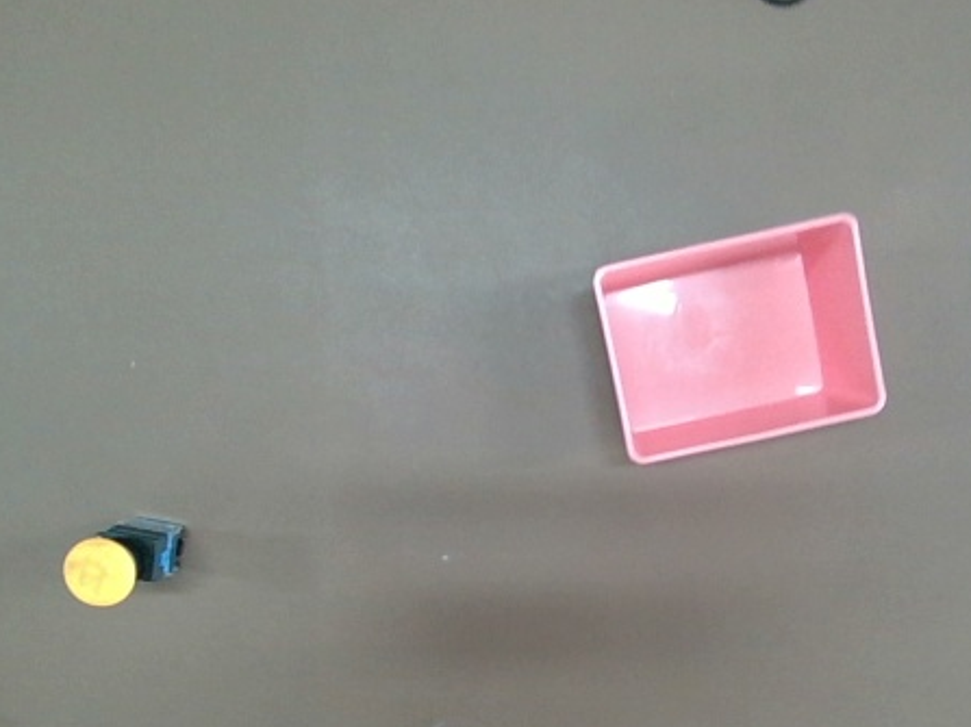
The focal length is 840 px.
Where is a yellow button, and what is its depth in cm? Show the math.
Pixel: (98, 567)
Opposite edges: (64, 571), (135, 571)
Apparent size = 135 - 64 = 71 px
Real size ≈ 3.9 cm
Distance from the camera = focal length * real size / apparent size = 840 * 3.9 / 71 = 46.1 cm
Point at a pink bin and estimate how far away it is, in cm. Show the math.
Pixel: (741, 337)
Opposite edges: (612, 366), (869, 312)
Apparent size = sqrt((869 - 612)^2 + (366 - 312)^2) = 263 px
Real size ≈ 15.1 cm
Distance from the camera = focal length * real size / apparent size = 840 * 15.1 / 263 = 48.2 cm
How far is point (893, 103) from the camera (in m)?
0.505
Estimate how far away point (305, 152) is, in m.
0.508
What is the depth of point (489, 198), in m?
0.512
